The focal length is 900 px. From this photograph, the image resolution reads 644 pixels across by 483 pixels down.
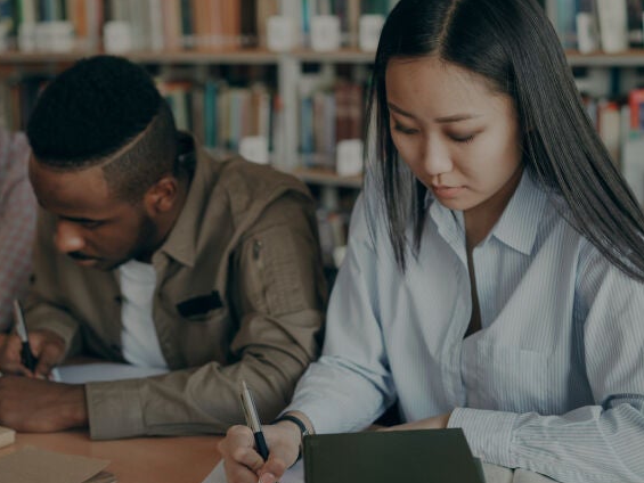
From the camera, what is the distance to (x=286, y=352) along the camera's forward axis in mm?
1369

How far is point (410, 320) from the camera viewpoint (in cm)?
132

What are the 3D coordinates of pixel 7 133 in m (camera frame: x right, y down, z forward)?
(-0.72, -0.25, 2.05)

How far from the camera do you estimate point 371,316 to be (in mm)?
1328

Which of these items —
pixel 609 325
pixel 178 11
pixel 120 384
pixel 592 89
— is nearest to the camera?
pixel 609 325

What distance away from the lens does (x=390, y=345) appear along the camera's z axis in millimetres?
1323

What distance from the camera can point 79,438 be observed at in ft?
4.15

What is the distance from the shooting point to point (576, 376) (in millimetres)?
1195

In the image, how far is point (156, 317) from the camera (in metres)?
1.53

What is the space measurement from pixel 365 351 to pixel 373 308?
0.07 meters

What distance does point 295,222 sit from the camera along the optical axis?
4.87ft

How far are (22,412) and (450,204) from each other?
0.67 metres

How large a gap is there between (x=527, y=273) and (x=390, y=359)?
256 mm

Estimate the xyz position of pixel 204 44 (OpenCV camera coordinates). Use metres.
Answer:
(-0.44, -0.73, 3.34)

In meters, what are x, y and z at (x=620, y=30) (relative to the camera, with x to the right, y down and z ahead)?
(0.82, -0.58, 2.45)

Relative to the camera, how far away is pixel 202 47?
335 cm

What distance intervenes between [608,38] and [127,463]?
182cm

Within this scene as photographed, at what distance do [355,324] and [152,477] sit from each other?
37cm

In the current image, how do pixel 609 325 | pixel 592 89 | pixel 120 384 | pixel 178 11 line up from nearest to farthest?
pixel 609 325, pixel 120 384, pixel 592 89, pixel 178 11

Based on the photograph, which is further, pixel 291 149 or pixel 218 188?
pixel 291 149

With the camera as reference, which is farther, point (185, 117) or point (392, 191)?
point (185, 117)

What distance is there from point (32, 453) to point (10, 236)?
802mm
